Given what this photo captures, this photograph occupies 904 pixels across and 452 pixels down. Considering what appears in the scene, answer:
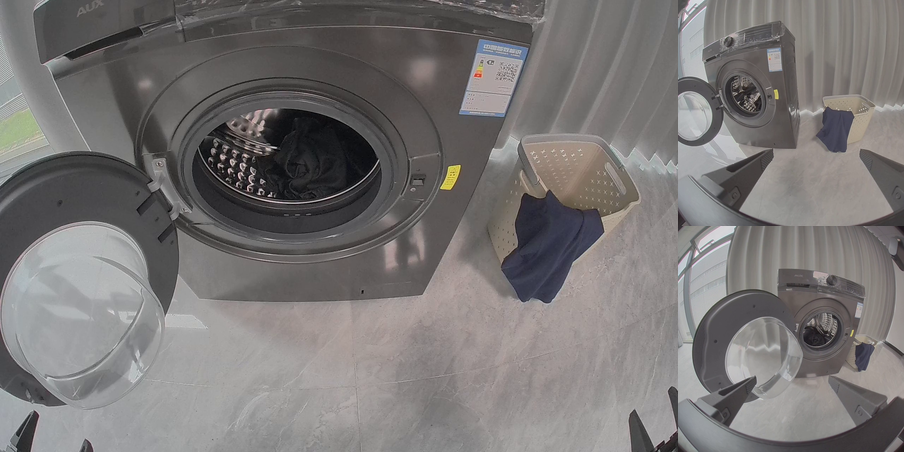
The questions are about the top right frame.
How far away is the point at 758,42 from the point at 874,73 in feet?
3.987

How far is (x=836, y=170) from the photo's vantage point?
1.749ft

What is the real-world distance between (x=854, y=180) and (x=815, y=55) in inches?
42.84

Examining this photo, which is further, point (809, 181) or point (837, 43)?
point (837, 43)

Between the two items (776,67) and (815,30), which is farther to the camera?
(815,30)

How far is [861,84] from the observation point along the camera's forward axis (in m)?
0.850

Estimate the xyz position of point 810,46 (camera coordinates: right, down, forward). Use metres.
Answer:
(0.167, -0.648, 0.755)

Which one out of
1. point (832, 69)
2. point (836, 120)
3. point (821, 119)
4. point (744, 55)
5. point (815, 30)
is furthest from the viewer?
point (821, 119)

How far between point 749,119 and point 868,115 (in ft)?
2.787

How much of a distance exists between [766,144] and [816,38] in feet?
3.471

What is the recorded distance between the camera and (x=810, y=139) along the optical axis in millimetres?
817

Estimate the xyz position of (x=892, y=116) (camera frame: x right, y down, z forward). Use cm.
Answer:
(132.3, 9.3, 77.4)

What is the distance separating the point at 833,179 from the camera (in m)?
0.485

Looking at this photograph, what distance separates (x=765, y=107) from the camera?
1.867 ft

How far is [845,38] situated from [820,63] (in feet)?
1.261

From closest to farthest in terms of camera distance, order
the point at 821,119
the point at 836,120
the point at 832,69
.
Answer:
the point at 836,120 < the point at 832,69 < the point at 821,119

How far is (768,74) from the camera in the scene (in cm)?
44.7

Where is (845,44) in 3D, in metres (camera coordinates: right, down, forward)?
(0.523, -0.709, 0.677)

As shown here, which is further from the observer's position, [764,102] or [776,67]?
[764,102]

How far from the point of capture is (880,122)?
754 millimetres

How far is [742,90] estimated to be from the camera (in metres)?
0.885

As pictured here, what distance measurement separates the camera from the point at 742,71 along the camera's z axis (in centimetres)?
47.4

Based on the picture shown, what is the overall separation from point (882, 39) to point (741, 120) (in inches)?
62.63
